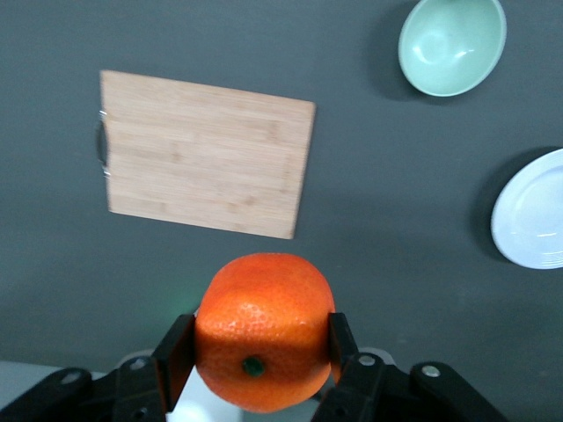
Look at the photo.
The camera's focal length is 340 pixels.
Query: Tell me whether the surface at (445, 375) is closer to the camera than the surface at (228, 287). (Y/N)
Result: Y.
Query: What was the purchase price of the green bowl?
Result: Cannot be determined from the photo.
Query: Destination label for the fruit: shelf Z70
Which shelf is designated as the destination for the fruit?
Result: The fruit is designated for shelf Z70.
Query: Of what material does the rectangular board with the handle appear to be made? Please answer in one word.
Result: Wood
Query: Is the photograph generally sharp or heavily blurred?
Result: Generally sharp.
